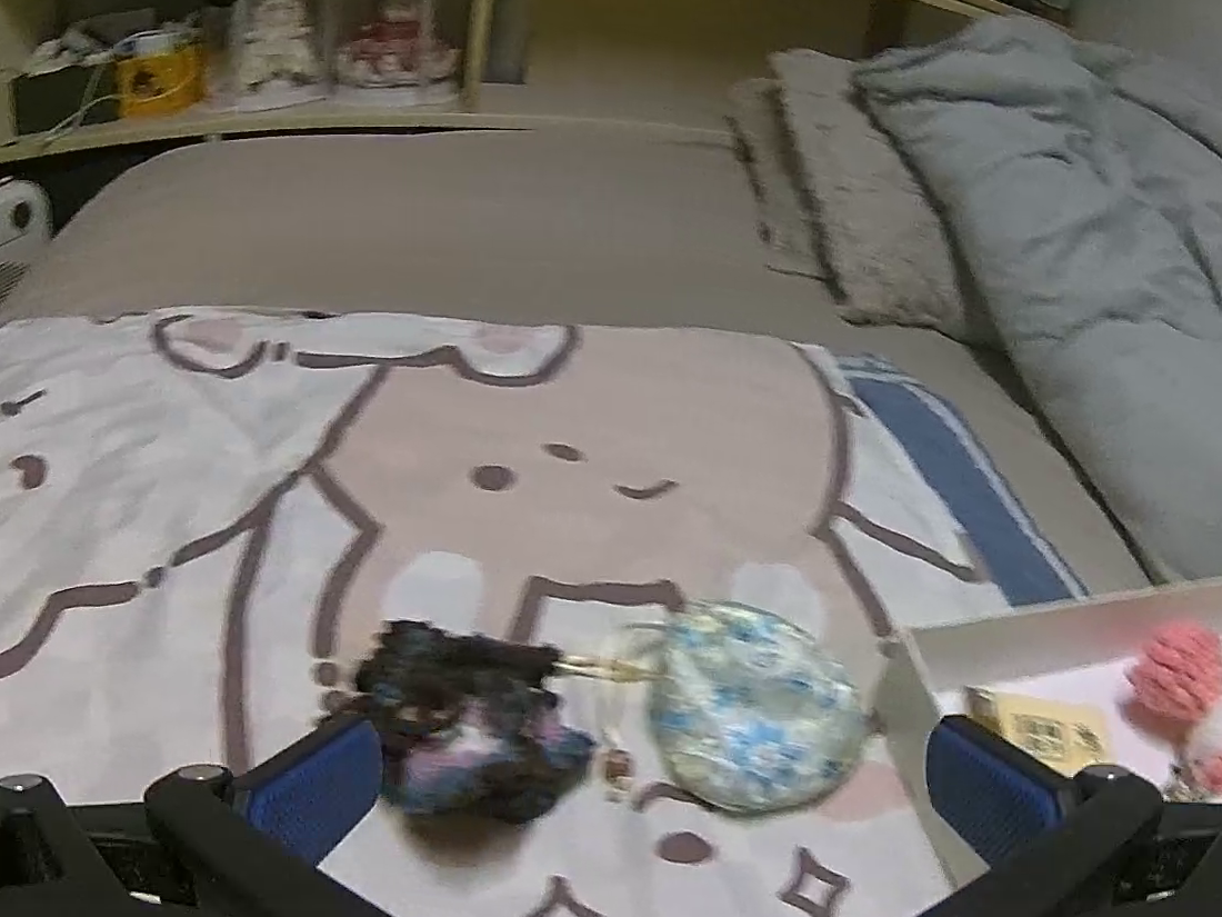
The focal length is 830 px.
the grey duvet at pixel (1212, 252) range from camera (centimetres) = 59.1
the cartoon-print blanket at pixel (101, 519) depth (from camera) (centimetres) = 36.0
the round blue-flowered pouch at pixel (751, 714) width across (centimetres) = 9.2
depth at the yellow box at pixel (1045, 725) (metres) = 0.329
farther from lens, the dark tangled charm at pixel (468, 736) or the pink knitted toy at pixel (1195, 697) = pink knitted toy
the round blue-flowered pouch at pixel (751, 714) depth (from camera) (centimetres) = 32.4
